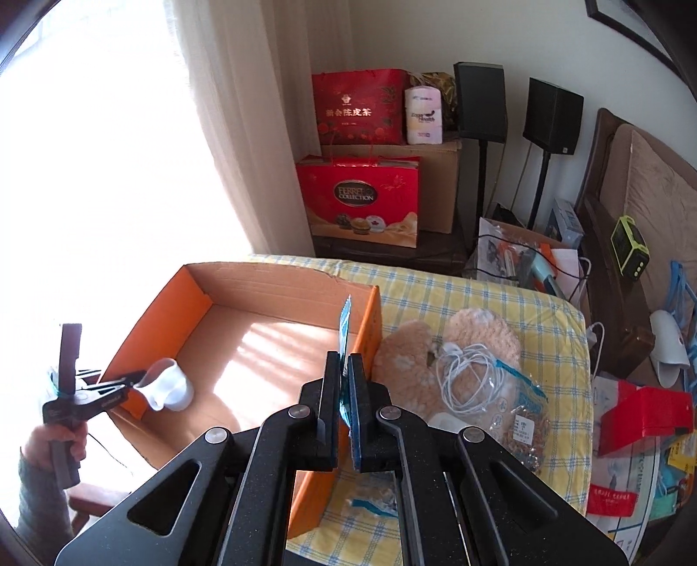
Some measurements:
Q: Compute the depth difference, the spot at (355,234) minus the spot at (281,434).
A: It's 0.688 m deeper.
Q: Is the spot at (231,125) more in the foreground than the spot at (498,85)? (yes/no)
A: yes
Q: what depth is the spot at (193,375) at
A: Roughly 0.319 m.
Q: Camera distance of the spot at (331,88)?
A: Roughly 0.537 m.
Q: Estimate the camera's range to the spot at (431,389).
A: Roughly 0.256 m from the viewpoint.
